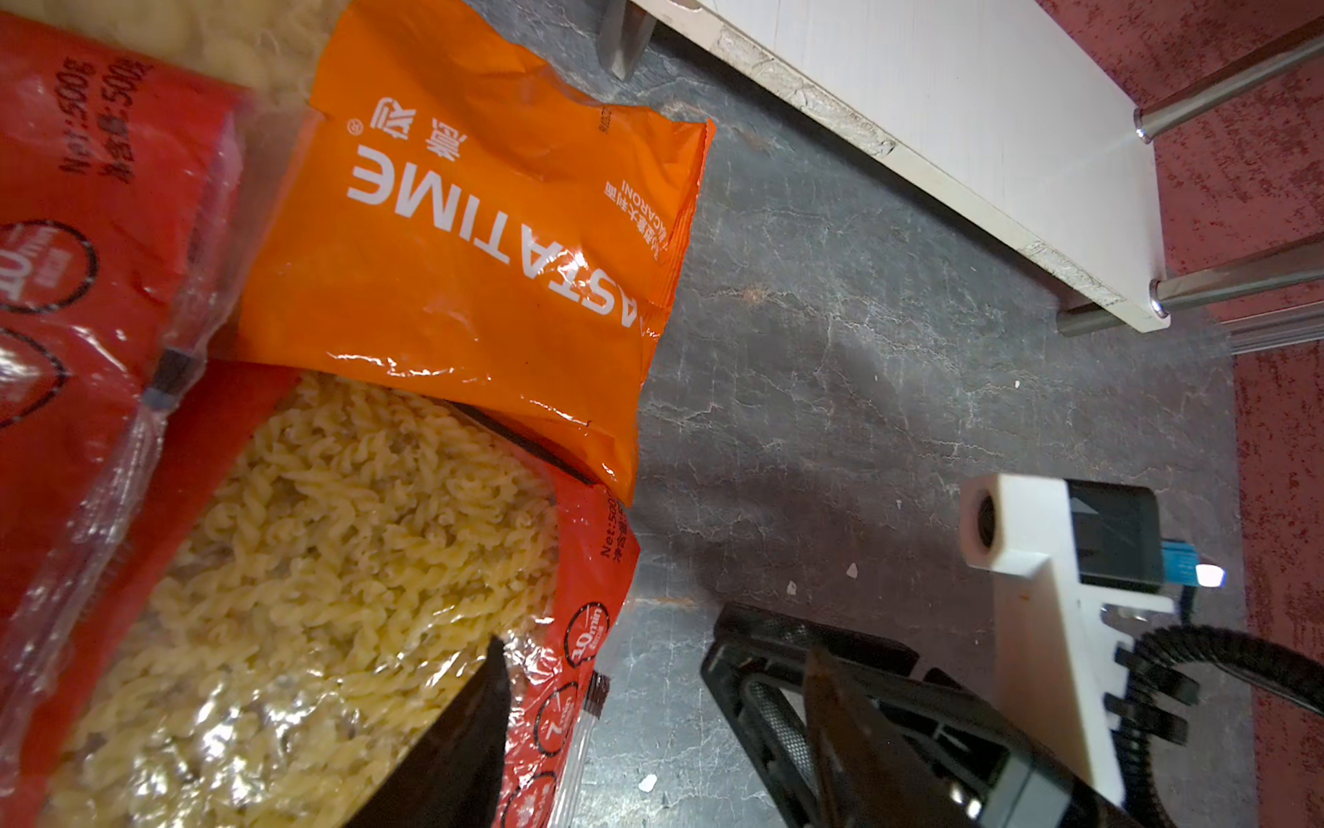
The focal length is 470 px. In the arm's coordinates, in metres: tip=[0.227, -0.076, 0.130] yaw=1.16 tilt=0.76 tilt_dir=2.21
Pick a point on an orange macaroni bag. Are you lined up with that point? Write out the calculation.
Orange macaroni bag: pixel (466, 268)
Going straight down, the gripper lands at: (557, 606)
Error right in the image ≈ -0.036 m
Error up in the image ≈ 0.107 m
Image right, in the arm's axes = (cos(yaw), sin(yaw)) = (cos(1.16), sin(1.16)) = (0.399, 0.917)
Image up, in the arm's axes = (-sin(yaw), cos(yaw)) = (-0.917, 0.399)
Move = error right × image right + error up × image up = -0.036 × (0.399, 0.917) + 0.107 × (-0.917, 0.399) = (-0.112, 0.010) m
New position = tip + move = (0.227, -0.076) + (-0.112, 0.010) = (0.115, -0.066) m
Distance to move = √((-0.112)² + 0.010²) = 0.112 m
Lined up (within 0.02 m)? 0.112 ≥ 0.02, so no
